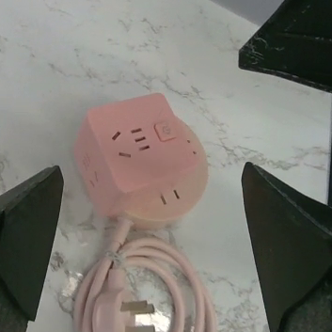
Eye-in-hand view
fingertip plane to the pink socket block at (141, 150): 6 cm
